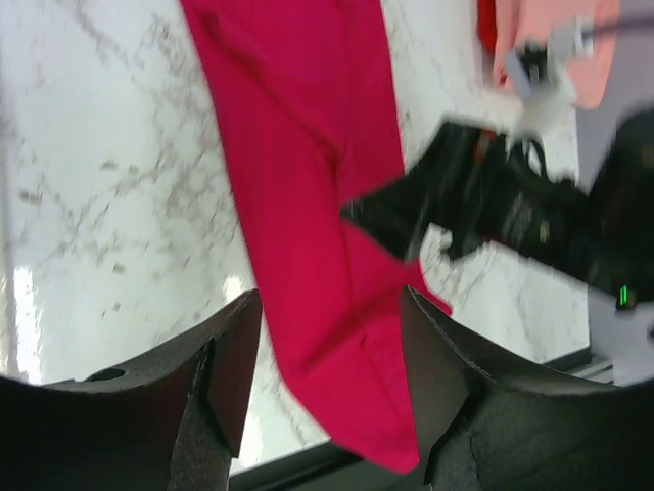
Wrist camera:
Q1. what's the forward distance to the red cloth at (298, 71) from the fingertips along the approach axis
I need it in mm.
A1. Roughly 346mm ahead of the tips.

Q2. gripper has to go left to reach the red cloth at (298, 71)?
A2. yes

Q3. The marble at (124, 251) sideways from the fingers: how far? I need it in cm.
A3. Close to 18.5cm to the left.

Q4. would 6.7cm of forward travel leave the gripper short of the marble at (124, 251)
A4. yes

